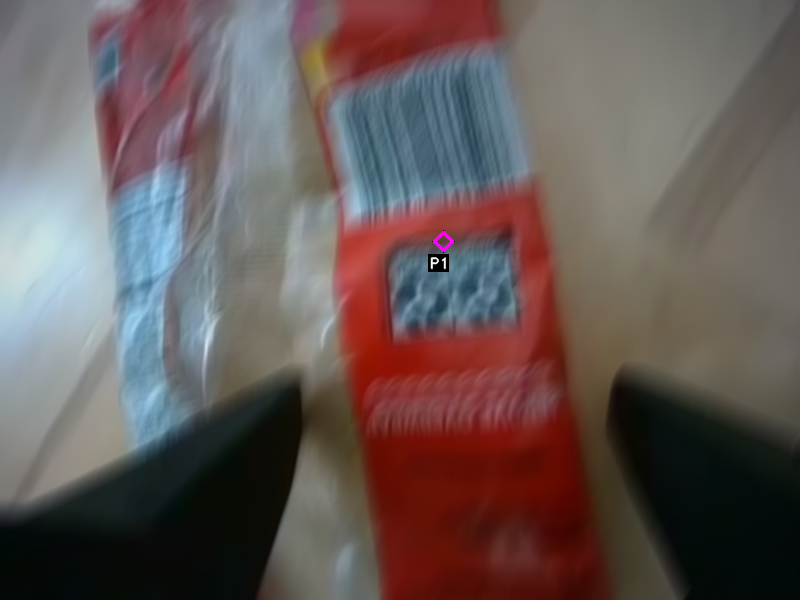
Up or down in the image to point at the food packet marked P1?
up
